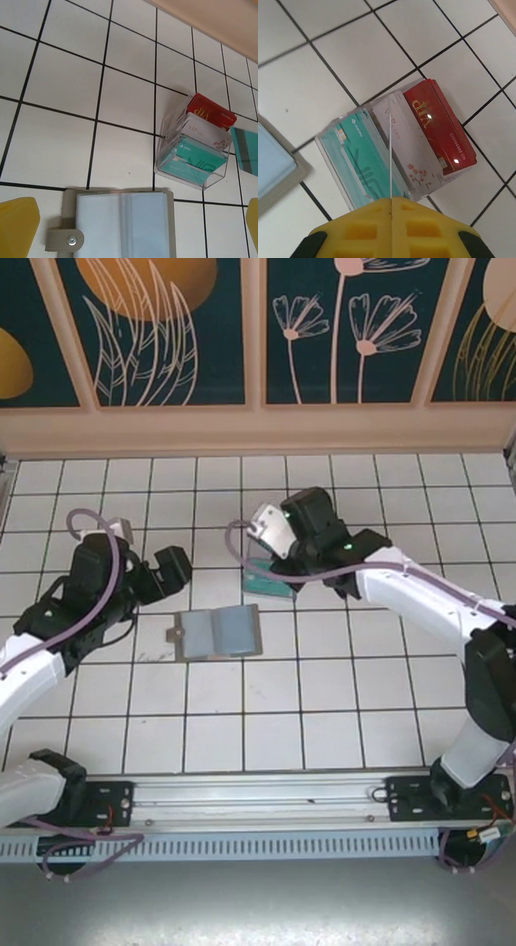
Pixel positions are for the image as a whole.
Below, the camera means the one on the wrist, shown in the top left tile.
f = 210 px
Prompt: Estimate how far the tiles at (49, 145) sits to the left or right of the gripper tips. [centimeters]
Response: Left: 11.5 cm

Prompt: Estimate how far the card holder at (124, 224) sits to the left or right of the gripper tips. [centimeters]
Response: Left: 2.1 cm

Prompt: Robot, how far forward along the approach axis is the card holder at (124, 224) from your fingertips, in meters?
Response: 0.121 m

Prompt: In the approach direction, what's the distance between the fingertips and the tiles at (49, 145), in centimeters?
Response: 15.9 cm

